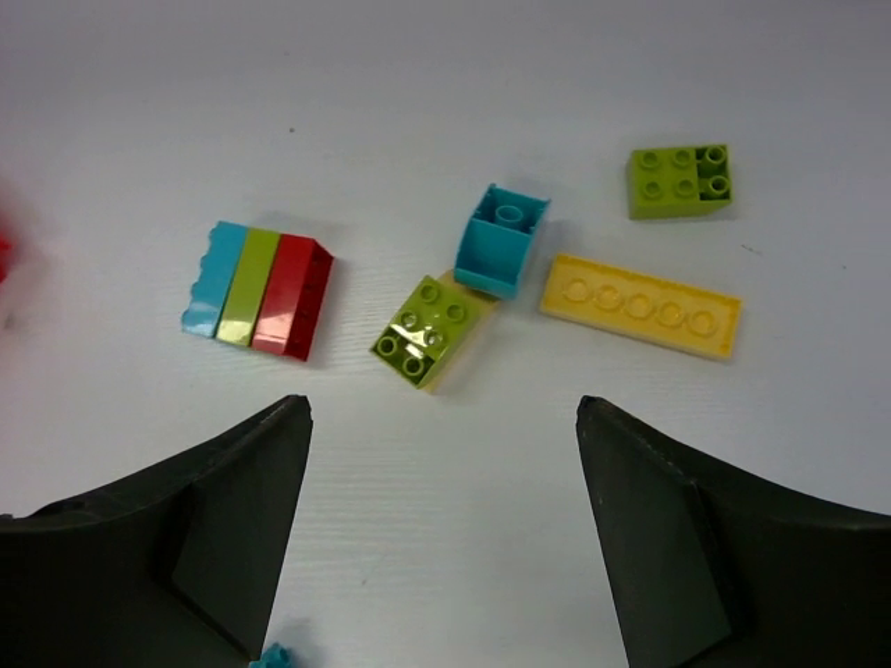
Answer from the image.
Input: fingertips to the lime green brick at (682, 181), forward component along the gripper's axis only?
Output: 154 mm
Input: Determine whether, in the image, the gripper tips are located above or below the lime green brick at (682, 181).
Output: below
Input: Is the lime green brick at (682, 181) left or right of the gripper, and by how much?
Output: right: 120 mm
